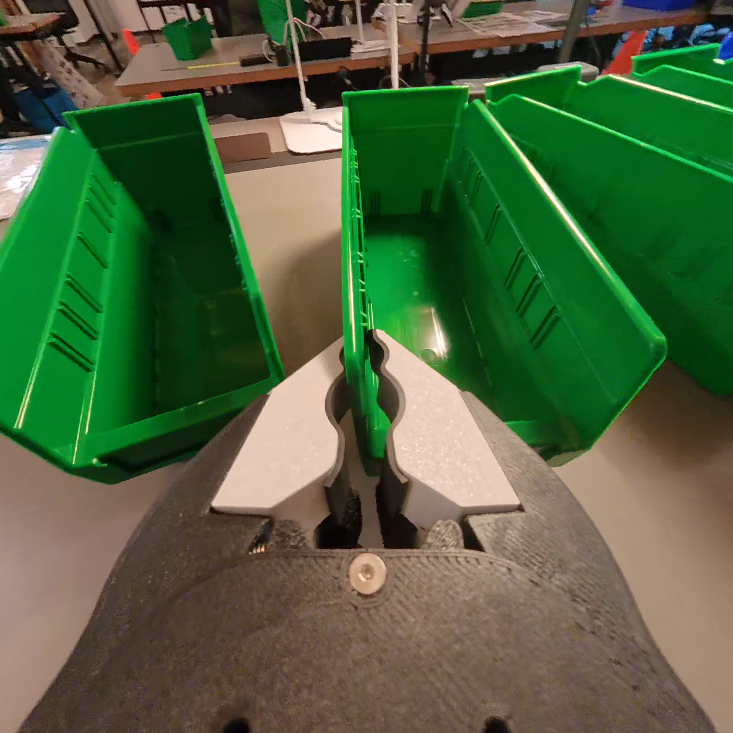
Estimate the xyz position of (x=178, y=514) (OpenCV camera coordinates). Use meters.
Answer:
(-0.038, 0.030, 0.063)

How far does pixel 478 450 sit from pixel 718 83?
0.389m

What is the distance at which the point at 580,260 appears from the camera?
13.0cm

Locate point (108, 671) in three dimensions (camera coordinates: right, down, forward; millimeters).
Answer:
(-34, 40, 41)

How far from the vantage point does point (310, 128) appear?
0.479 meters

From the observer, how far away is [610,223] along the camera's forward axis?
0.212m

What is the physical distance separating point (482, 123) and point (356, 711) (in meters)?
0.298

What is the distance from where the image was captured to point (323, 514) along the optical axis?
7.2cm

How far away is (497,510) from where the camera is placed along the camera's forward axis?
6.4cm

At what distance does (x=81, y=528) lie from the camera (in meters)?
0.166

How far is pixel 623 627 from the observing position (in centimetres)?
4.7

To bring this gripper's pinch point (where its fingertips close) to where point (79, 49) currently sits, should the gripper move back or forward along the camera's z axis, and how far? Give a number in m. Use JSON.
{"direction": "forward", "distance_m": 4.046}

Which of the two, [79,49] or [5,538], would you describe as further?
[79,49]

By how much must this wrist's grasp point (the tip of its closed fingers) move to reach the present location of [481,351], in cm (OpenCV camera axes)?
(8.2, 0.5, 6.7)

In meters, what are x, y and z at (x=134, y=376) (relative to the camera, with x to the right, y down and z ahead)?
(-0.147, 0.006, 0.195)

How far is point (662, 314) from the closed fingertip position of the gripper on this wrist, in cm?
20.1

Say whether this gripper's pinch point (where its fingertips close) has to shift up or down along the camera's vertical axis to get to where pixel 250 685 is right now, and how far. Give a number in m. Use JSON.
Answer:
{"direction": "down", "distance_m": 0.057}

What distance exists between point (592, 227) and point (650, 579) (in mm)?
220

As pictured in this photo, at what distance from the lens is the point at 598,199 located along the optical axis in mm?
215

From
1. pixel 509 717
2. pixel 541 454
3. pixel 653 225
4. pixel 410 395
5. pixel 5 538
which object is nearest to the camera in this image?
pixel 509 717

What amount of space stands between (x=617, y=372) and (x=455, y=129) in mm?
267

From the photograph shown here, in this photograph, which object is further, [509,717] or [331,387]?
[331,387]

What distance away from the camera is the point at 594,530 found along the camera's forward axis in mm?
60

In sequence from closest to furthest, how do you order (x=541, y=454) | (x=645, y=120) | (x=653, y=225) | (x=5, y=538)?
(x=541, y=454), (x=5, y=538), (x=653, y=225), (x=645, y=120)

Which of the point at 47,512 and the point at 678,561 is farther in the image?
the point at 47,512

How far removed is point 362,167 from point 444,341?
195 millimetres

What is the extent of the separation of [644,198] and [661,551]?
0.199 metres
